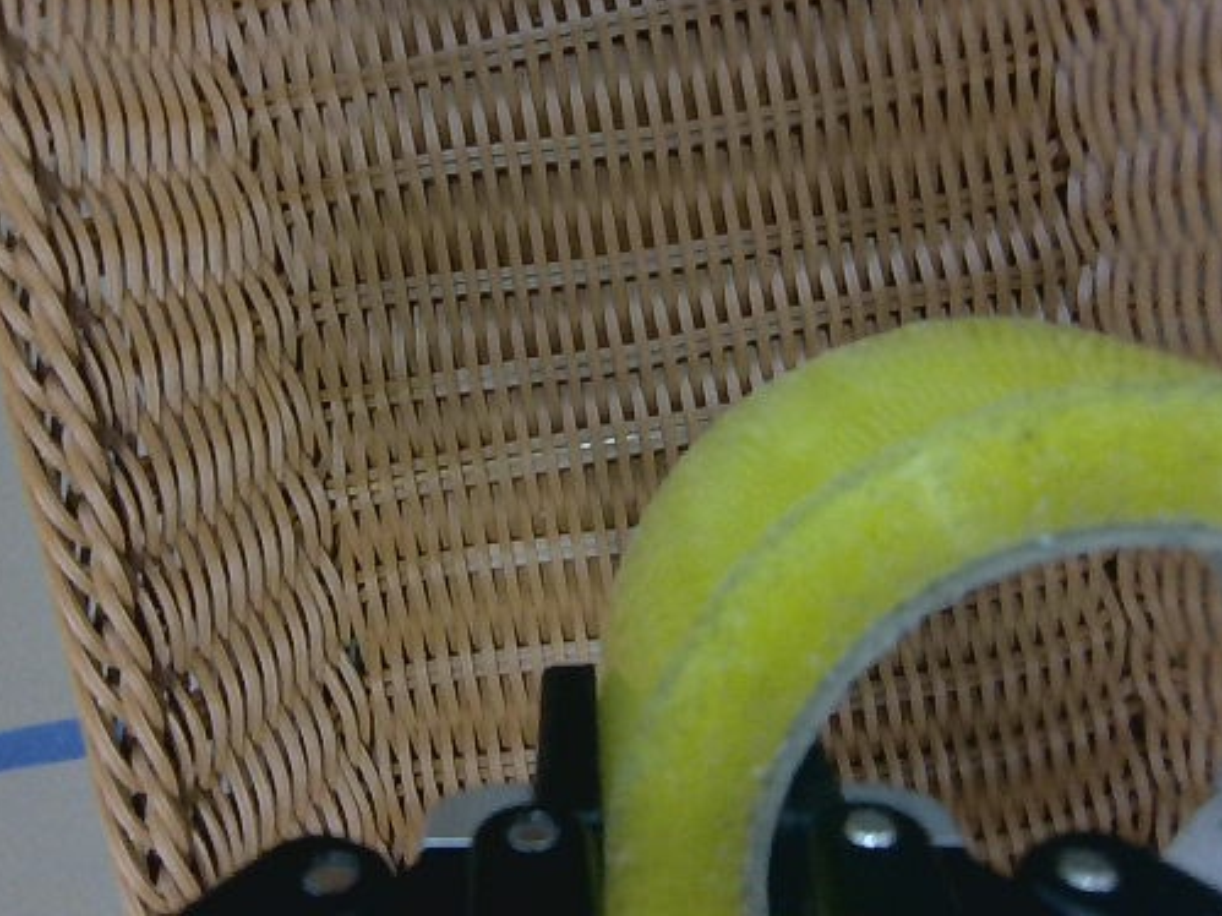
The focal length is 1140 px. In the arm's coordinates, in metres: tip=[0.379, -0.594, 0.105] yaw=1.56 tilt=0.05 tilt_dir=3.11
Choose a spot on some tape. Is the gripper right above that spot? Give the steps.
Tape: at (1139, 451)
Going straight down, the gripper lands at: (665, 740)
Error right in the picture: about 0.052 m
Error up in the picture: about 0.046 m
Picture right, in the arm's axes = (cos(yaw), sin(yaw)) = (cos(1.56), sin(1.56)) = (0.011, 1.000)
Picture up, in the arm's axes = (-sin(yaw), cos(yaw)) = (-1.000, 0.011)
Move = error right * picture right + error up * picture up = 0.052 * (0.011, 1.000) + 0.046 * (-1.000, 0.011) = (-0.045, 0.053) m
Target = tip + move = (0.379, -0.594) + (-0.045, 0.053) = (0.334, -0.541) m
Distance to move = sqrt((-0.045)^2 + 0.053^2) = 0.070 m
Lined up (within 0.02 m)? 0.070 >= 0.02, so no
